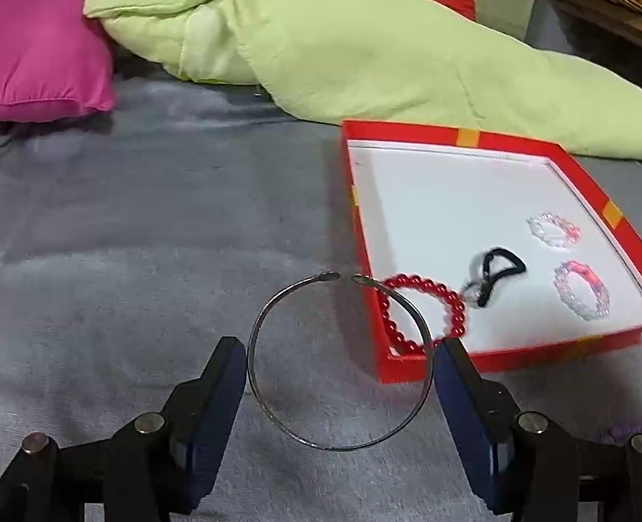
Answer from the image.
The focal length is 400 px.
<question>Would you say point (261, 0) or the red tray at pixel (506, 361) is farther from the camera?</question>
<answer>point (261, 0)</answer>
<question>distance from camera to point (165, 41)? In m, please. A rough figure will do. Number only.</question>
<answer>0.38</answer>
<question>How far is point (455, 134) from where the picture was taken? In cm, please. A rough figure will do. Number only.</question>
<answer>40</answer>
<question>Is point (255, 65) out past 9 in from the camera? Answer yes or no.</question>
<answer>yes</answer>
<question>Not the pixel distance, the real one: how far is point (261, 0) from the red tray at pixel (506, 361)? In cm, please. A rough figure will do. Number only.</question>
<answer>41</answer>
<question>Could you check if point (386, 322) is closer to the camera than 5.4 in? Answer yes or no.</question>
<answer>no</answer>
